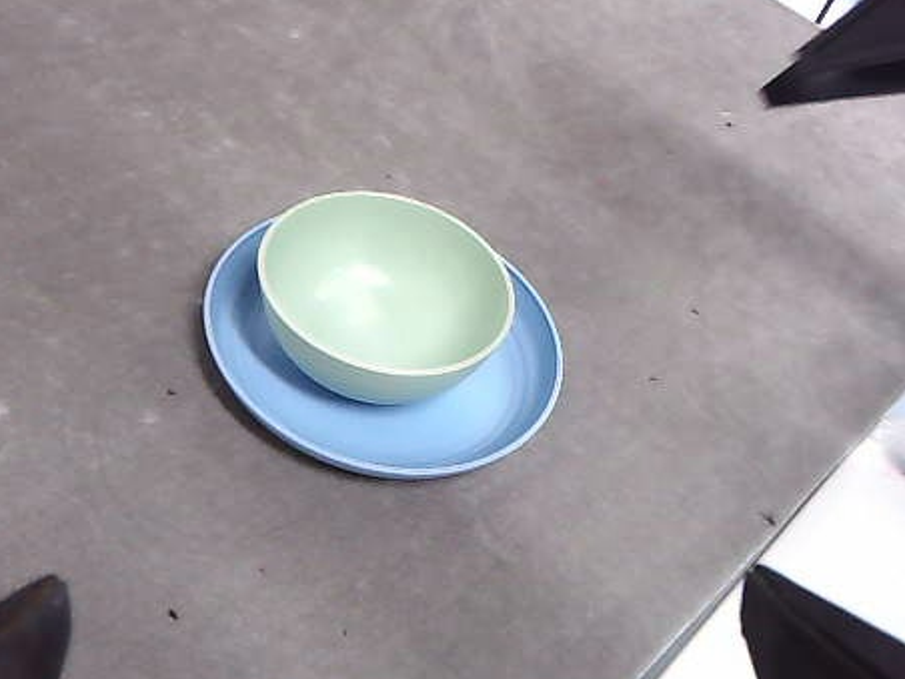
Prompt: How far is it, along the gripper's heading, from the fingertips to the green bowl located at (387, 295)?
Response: 41.0 cm

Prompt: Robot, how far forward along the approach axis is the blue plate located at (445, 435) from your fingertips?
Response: 33.3 cm

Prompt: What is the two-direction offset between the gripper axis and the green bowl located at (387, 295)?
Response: 1.4 cm left, then 7.0 cm down

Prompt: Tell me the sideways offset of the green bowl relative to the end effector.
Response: 1.4 cm left

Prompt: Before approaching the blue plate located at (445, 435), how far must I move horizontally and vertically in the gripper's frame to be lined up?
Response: 1.8 cm right, then 12.5 cm down

